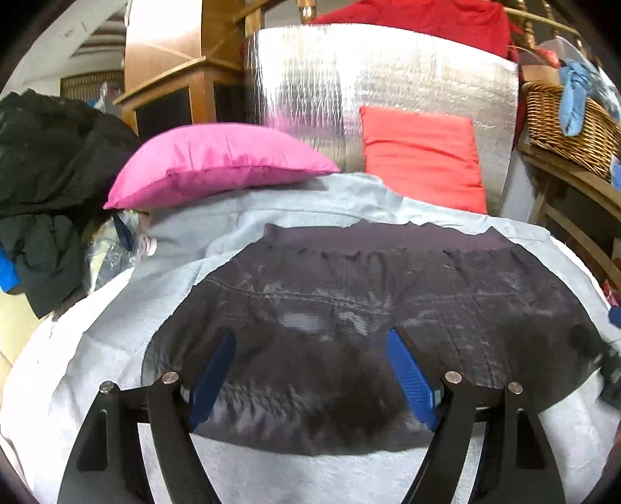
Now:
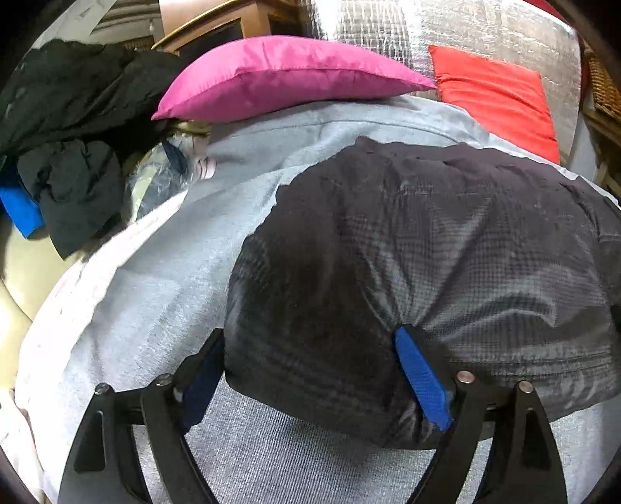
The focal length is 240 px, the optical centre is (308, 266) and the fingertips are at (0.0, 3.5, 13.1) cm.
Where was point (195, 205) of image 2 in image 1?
[140, 283]
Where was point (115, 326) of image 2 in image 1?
[85, 380]
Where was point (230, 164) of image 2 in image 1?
[168, 243]
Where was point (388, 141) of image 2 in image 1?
[293, 226]
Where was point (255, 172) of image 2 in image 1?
[186, 254]
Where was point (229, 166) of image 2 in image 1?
[167, 245]
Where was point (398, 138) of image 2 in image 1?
[302, 223]
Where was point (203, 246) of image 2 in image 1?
[145, 325]
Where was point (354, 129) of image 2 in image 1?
[265, 217]
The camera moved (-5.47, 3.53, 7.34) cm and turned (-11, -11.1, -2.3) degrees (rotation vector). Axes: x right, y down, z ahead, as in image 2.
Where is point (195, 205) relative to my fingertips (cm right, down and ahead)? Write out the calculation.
Same point in image 1: (140, 283)
Lens distortion: too large to triangulate
Estimated depth ≈ 30.5 cm
Right of the camera ≈ -16.2 cm
Down from the camera ≈ -8.6 cm
From the fingertips = (right, down, depth) − fingertips = (-16.2, -8.6, 30.5) − (0.0, 3.5, 13.1) = (-16.2, -12.1, 17.4) cm
Between the fingers? no
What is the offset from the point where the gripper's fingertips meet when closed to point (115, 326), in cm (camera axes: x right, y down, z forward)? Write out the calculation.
Same point in image 1: (85, 380)
Lens distortion: too large to triangulate
Estimated depth ≈ 18.0 cm
Right of the camera ≈ -19.8 cm
Down from the camera ≈ 6.2 cm
From the fingertips = (right, down, depth) − fingertips = (-19.8, 6.2, 18.0) − (0.0, 3.5, 13.1) = (-19.8, 2.7, 4.9) cm
Between the fingers? no
